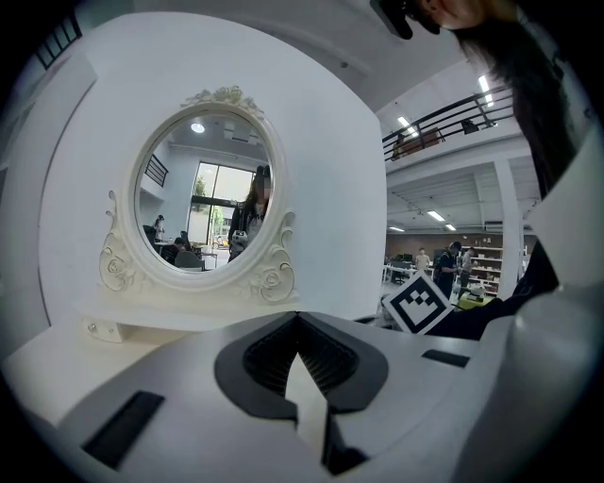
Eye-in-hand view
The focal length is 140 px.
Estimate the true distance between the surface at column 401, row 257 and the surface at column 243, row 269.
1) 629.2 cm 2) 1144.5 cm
1
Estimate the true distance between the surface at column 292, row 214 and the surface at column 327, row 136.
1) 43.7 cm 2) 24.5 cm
1
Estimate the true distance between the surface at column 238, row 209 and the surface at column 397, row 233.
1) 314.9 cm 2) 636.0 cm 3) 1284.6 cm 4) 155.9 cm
2
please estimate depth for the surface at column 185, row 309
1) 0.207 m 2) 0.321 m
2
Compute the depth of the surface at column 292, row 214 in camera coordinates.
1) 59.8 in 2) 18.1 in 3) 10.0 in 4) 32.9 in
2
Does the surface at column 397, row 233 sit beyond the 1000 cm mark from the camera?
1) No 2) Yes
1
